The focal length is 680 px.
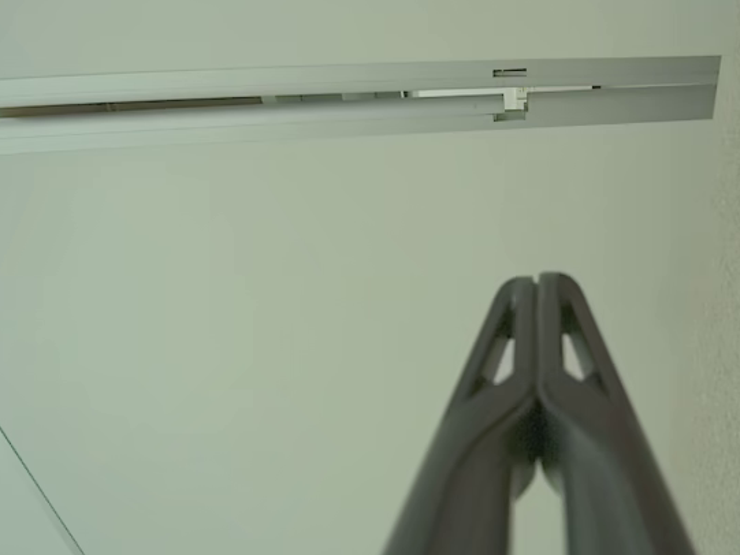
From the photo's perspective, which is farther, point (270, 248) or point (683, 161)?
point (270, 248)

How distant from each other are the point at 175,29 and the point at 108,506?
82.9 centimetres

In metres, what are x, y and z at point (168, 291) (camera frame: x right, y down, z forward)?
(-0.245, 0.017, 0.927)

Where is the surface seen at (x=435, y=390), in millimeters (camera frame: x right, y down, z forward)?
(96, 159, 961)

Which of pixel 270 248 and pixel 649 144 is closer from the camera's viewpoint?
pixel 649 144

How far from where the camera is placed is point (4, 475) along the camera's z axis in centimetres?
119.0

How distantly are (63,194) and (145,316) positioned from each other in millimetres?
187

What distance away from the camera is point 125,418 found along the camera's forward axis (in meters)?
1.083

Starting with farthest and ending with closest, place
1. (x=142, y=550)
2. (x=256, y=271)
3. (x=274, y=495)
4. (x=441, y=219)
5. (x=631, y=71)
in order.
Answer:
1. (x=142, y=550)
2. (x=274, y=495)
3. (x=256, y=271)
4. (x=441, y=219)
5. (x=631, y=71)

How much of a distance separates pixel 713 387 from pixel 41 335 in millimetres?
887

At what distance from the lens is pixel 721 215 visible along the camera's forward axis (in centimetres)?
35.6

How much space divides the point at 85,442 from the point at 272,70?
68.8 centimetres

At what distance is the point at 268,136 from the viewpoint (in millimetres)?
770

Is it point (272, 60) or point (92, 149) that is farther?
point (92, 149)

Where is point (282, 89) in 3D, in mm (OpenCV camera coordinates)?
(-88, -199, 735)

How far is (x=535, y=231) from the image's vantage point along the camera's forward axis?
31.32 inches

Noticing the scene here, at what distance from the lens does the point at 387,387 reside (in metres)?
0.983

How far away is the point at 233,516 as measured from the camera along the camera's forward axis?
1.199m

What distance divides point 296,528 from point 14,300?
0.562 m

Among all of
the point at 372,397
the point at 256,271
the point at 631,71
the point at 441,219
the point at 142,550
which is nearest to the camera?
the point at 631,71

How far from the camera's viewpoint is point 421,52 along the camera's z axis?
2.246ft

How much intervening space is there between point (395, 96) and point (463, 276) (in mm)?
248

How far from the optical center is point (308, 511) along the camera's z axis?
3.853 feet
